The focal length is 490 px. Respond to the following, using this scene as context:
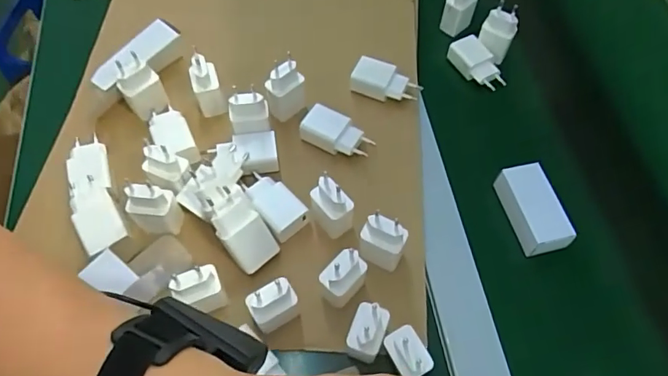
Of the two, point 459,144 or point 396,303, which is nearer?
point 396,303

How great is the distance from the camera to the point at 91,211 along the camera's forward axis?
461mm

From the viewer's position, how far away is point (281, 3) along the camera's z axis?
706 millimetres

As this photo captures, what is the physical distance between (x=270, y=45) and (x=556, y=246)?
48.8 centimetres

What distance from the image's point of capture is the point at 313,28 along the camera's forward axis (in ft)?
2.359

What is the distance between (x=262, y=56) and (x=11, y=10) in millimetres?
861

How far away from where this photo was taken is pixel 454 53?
61.0 cm

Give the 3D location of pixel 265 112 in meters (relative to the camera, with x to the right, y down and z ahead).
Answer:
(-0.071, -0.078, 0.509)

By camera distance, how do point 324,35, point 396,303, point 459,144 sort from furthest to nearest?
point 324,35
point 459,144
point 396,303

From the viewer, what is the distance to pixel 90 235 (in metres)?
0.449

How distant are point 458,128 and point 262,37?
32.0 cm

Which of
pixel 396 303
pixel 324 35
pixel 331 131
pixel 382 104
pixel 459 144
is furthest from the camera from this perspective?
pixel 324 35

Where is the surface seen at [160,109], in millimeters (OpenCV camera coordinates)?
(-192, -88, 552)

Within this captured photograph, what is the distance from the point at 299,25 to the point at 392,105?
0.791ft

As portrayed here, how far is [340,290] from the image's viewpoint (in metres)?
0.414

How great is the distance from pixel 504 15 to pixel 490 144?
0.156 m

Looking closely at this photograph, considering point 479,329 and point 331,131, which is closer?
point 331,131

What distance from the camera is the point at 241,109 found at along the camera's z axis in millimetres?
499

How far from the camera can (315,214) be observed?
488 millimetres

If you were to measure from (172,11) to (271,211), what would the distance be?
0.427 metres

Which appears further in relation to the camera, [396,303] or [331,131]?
[331,131]

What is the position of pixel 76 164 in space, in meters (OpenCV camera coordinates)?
(-0.255, -0.023, 0.494)

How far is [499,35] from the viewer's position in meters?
0.603
